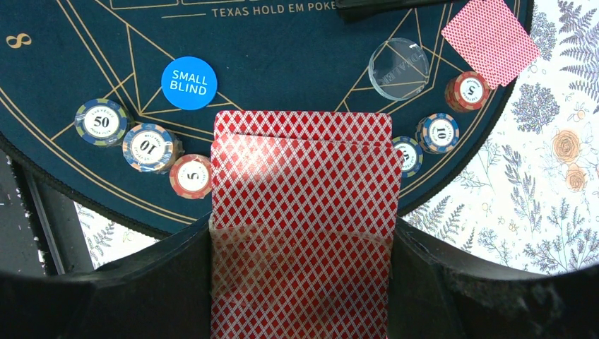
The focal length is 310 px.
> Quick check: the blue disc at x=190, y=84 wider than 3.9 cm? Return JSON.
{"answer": true}
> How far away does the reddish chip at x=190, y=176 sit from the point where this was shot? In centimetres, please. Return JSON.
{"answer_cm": 27.1}
